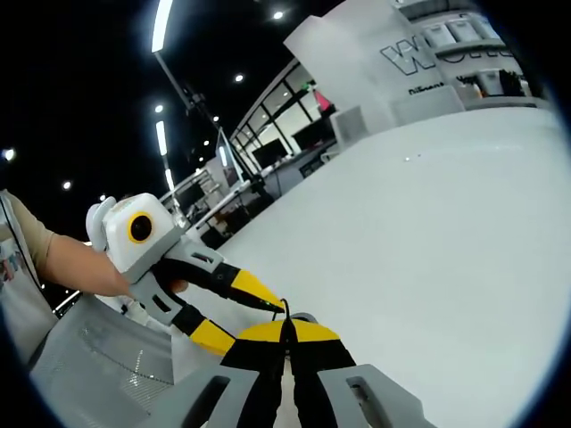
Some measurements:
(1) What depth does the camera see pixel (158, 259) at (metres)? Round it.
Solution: 0.15
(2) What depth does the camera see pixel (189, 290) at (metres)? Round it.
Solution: 0.40
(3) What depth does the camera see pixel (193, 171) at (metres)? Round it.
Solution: 4.10
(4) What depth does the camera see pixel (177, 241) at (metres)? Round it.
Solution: 0.17
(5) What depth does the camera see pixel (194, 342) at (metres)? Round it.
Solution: 0.21
